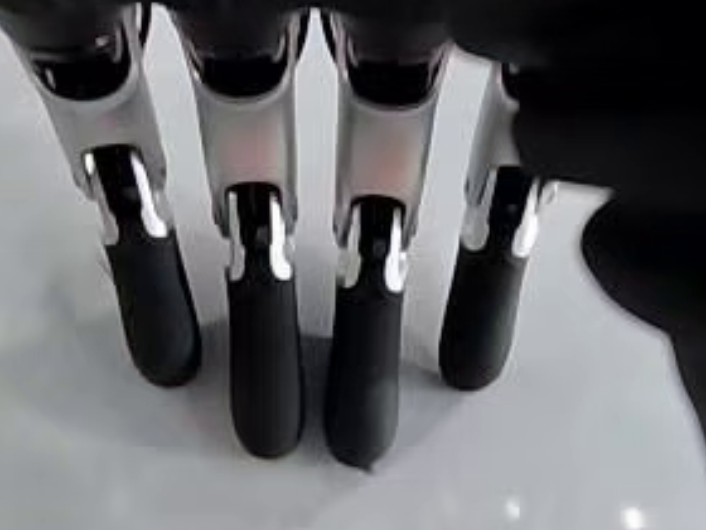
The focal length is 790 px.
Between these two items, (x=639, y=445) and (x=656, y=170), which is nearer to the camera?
(x=656, y=170)

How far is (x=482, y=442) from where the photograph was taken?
6.97 inches

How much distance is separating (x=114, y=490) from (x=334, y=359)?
5.5cm

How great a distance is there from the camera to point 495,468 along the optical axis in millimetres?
176

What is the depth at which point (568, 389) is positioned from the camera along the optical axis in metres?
0.183

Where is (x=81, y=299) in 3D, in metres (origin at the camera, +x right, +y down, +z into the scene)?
(-0.058, 0.008, 0.170)

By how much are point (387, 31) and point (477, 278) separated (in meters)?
0.069

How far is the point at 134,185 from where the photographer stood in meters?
0.143

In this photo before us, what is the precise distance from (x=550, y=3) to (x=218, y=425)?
130 millimetres

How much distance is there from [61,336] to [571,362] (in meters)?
0.115

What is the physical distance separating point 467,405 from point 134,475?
0.076 meters

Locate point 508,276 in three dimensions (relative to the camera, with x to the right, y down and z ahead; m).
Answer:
(0.031, 0.003, 0.160)

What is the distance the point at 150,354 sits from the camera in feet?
0.524

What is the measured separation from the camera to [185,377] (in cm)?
16.7

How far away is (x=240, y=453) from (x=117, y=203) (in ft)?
0.198

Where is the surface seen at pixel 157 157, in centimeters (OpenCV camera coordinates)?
(-3.6, -1.9, 14.7)

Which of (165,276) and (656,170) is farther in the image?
(165,276)

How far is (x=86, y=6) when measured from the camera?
0.089 m

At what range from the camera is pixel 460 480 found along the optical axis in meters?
0.174

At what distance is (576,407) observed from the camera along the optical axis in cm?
18.2
